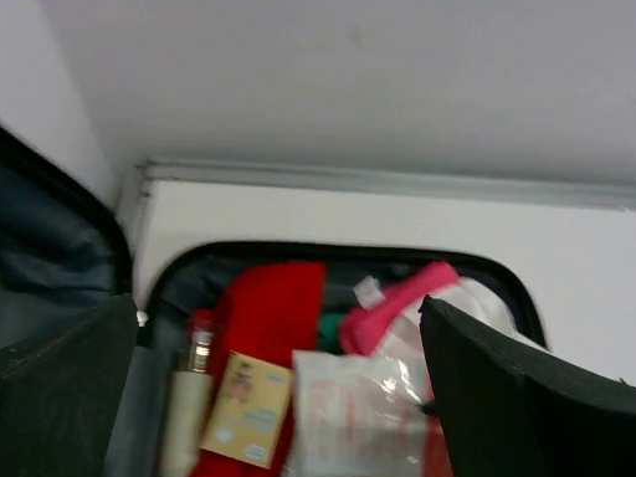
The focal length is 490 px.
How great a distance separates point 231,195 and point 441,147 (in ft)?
1.064

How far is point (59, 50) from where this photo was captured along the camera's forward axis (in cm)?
60.5

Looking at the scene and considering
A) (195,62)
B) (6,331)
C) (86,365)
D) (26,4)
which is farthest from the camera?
(195,62)

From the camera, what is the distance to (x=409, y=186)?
753 millimetres

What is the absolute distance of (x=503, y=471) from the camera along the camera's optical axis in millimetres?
91

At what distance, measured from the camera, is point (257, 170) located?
2.463 feet

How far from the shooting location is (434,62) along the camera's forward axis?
24.49 inches

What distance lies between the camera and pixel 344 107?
2.250ft

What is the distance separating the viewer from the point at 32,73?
0.548 m

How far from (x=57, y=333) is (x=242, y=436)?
14.36 inches

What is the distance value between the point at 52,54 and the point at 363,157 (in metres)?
0.448

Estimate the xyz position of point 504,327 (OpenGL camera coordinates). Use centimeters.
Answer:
(18.3, -8.7, -48.1)

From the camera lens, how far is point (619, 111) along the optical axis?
0.682m

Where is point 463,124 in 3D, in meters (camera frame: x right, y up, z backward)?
(0.209, 0.163, -0.707)

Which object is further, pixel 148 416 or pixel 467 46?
pixel 467 46

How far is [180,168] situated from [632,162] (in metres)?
0.698

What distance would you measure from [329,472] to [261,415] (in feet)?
0.255

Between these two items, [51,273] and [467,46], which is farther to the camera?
[467,46]

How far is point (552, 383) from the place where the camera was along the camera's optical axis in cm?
8.1

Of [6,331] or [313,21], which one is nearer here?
[6,331]

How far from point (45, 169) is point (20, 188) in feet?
0.081

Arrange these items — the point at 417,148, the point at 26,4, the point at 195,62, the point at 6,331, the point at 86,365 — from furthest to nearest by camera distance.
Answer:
the point at 417,148 > the point at 195,62 > the point at 26,4 > the point at 6,331 > the point at 86,365

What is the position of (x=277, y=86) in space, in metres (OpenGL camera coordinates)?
(-0.055, 0.204, -0.656)
